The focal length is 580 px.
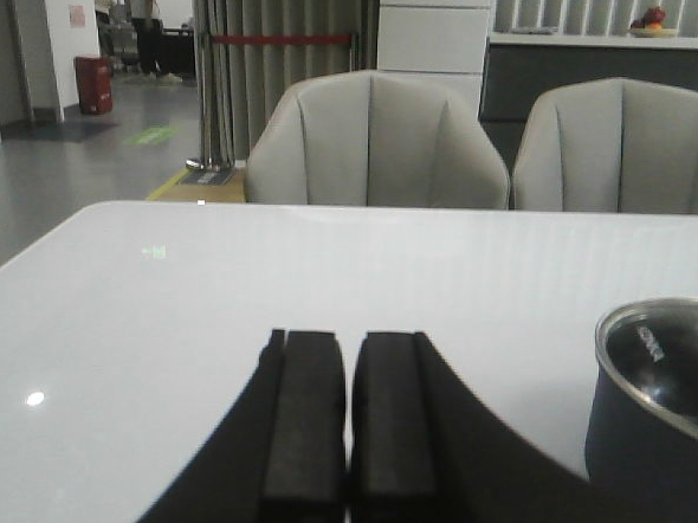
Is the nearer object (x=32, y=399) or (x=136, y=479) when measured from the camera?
(x=136, y=479)

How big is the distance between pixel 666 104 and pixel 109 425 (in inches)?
45.40

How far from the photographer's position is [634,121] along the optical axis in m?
1.16

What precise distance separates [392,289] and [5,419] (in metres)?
0.36

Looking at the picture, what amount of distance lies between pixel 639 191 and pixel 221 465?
48.98 inches

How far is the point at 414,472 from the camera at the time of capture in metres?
0.09

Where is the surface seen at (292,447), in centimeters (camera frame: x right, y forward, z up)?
(-0.8, 8.8, -2.7)

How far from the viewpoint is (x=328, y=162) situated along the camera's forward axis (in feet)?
3.72

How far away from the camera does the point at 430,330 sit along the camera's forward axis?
547 mm

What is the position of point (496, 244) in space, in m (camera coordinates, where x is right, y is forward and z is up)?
(0.192, 0.760, 0.023)

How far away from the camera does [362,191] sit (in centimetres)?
116.7

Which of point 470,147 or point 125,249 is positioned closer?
point 125,249

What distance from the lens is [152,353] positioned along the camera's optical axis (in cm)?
49.9

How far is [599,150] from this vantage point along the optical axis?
3.790 ft

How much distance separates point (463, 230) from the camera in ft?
2.65

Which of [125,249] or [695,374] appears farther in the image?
[125,249]

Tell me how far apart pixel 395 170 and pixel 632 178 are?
0.47 m
